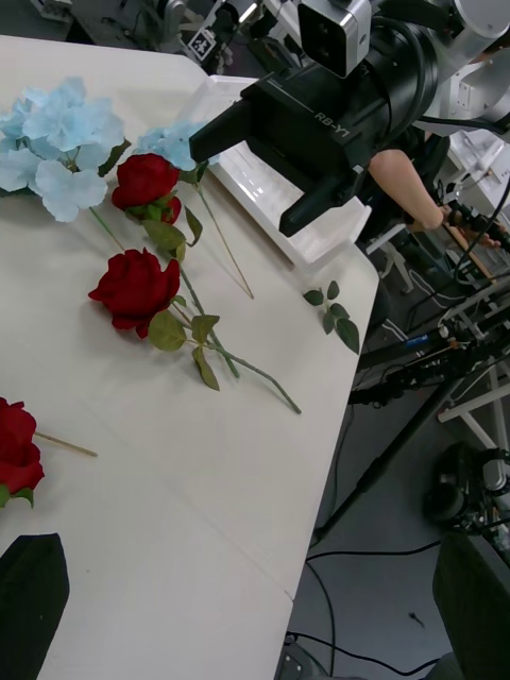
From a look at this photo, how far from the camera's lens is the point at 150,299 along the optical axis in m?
0.412

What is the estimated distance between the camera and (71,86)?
1.326 ft

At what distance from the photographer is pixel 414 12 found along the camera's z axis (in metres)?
0.321

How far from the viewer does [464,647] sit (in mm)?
92

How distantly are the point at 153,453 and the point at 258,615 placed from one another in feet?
0.582

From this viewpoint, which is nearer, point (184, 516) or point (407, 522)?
point (184, 516)

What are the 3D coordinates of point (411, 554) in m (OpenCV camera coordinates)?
(0.721, 0.972, 1.874)

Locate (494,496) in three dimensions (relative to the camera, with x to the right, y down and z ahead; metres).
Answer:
(1.274, 0.826, 2.174)

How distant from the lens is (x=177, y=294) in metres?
0.529

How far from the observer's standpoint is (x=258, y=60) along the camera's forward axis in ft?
14.788

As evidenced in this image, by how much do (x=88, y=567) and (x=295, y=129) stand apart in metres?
0.369

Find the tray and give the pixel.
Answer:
[288,201]

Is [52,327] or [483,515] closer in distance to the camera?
[52,327]

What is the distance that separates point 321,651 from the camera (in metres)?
1.329

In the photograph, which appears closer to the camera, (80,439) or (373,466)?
(80,439)

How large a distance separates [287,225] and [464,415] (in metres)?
2.782

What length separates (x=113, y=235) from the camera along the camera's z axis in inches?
20.09

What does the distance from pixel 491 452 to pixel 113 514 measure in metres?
2.474
